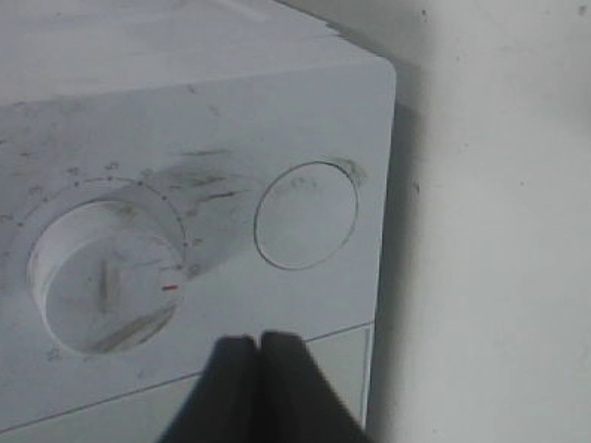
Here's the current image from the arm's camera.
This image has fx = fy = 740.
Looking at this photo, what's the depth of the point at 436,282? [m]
0.253 meters.

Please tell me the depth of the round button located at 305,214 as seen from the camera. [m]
0.229 meters.

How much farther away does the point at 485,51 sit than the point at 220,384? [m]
0.116 meters.

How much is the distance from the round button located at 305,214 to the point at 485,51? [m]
0.070 meters.

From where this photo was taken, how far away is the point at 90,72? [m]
0.200 meters.

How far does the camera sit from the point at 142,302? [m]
0.194 meters.

